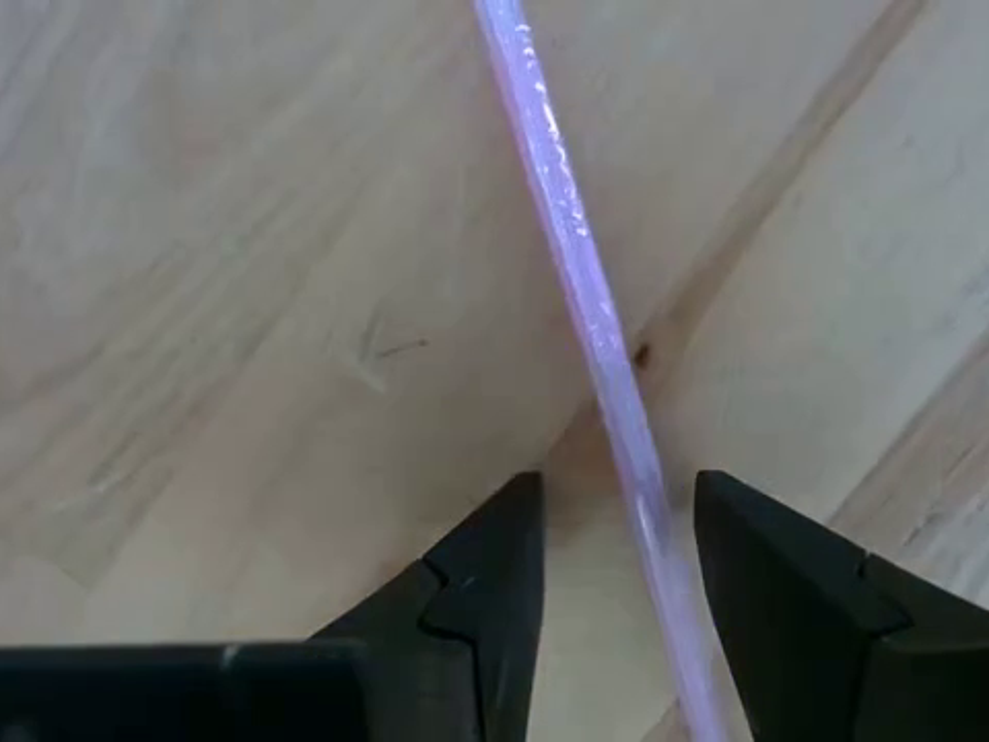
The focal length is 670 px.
Q: in gripper frame, up/down to the utensil seen at (559, 186) (cm)? Format: JSON Positive means down.
A: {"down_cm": -4.9}
Q: Sideways, where's the utensil seen at (559, 186) compared to the fingertips (cm)? Format: JSON Count left as positive.
A: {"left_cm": 0.9}
Q: I'd like the distance from the camera to the utensil seen at (559, 186). Use cm. Format: JSON
A: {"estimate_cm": 8.7}
